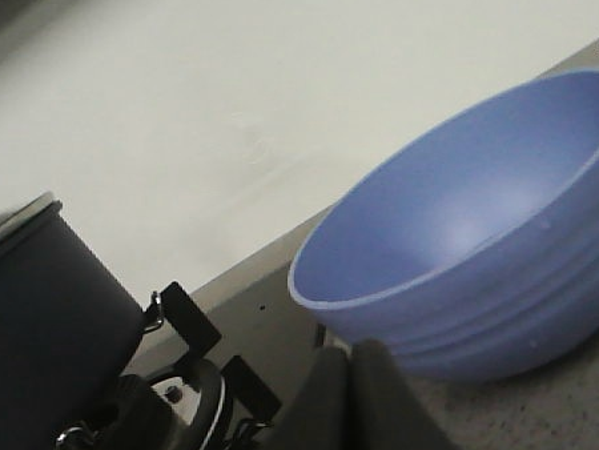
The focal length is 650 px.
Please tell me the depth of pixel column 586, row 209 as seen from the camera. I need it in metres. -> ~0.181 m.
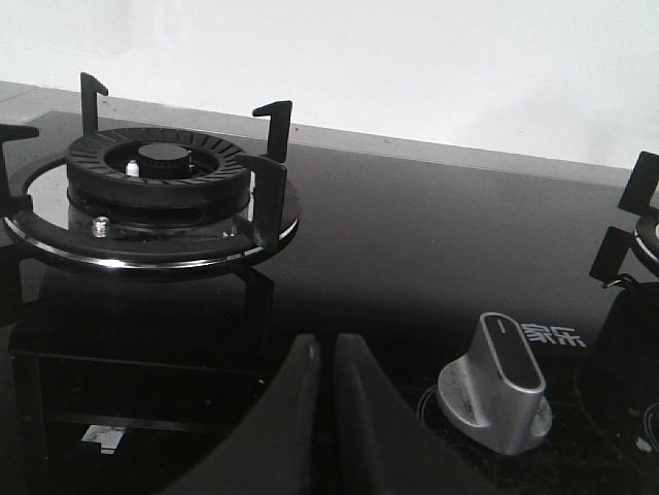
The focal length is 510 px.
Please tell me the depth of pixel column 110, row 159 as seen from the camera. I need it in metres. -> ~0.320 m.
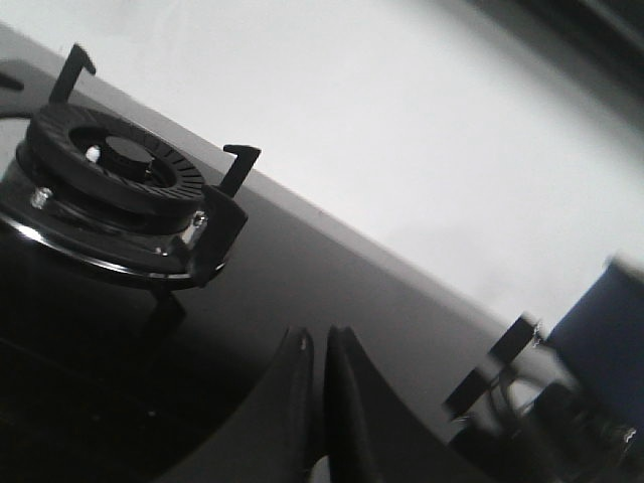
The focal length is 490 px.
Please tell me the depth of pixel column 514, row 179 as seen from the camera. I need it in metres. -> ~0.607 m.
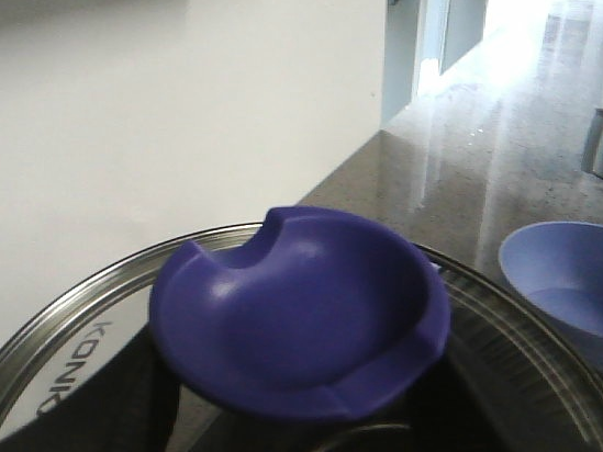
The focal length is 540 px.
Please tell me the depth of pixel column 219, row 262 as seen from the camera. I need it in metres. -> ~0.126 m.
